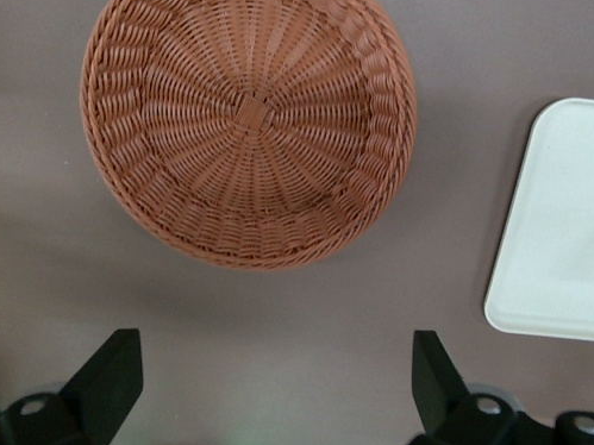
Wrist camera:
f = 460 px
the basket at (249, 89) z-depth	16.8 in
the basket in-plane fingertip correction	Left 1.9 in, up 3.9 in
